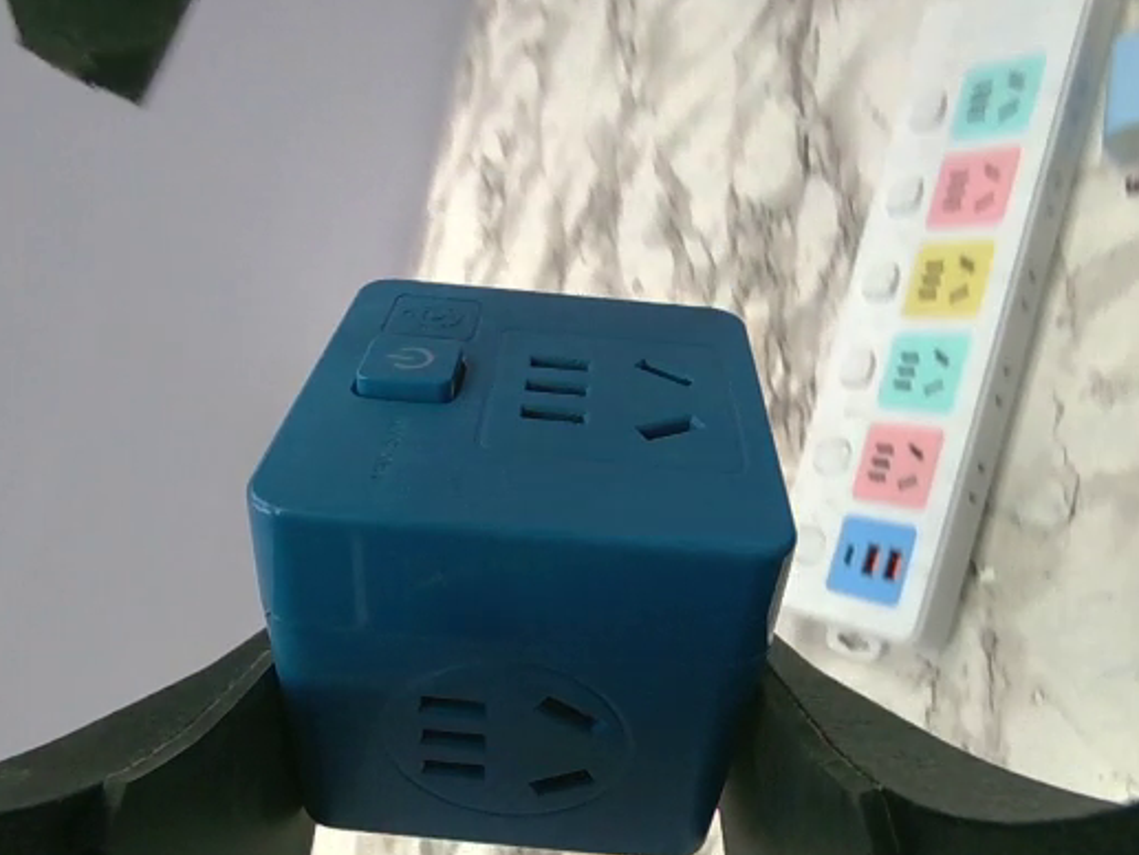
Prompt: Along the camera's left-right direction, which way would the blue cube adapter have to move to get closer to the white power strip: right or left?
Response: Right

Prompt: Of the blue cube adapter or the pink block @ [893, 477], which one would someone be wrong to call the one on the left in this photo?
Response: The pink block

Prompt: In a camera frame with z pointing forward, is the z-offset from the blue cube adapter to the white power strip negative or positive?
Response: Positive

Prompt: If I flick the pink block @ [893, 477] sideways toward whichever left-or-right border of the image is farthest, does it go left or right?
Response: Left

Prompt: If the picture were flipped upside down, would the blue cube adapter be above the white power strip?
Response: Yes

